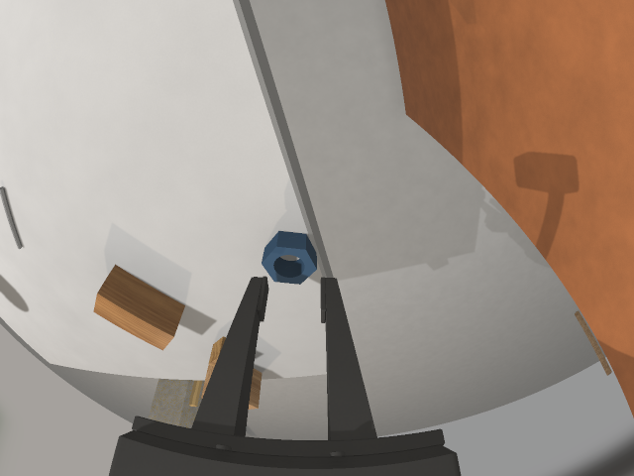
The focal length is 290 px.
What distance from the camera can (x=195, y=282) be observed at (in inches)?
6.99

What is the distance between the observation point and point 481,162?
435mm

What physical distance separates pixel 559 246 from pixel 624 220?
118 mm

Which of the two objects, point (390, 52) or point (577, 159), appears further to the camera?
point (390, 52)

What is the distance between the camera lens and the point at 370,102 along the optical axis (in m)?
0.84

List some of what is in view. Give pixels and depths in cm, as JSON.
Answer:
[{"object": "nut", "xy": [286, 267], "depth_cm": 16.1}, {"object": "block", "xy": [138, 308], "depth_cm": 16.3}]

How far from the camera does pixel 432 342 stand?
1.73 m

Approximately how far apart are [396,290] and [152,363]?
4.175 ft

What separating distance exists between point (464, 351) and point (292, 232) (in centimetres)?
221.6

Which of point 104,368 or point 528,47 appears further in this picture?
point 104,368

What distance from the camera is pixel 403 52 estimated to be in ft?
2.19

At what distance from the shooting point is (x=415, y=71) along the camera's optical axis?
0.63 meters

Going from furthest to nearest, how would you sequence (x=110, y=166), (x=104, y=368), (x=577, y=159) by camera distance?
(x=104, y=368) > (x=577, y=159) > (x=110, y=166)

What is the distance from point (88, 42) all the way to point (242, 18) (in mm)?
79

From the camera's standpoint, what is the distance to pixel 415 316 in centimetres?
153.4

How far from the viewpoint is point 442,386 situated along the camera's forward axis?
7.448 ft

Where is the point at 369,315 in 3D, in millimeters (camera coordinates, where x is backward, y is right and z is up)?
(-1512, 290, -426)

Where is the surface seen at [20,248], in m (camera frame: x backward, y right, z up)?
(-0.155, -0.263, -0.009)
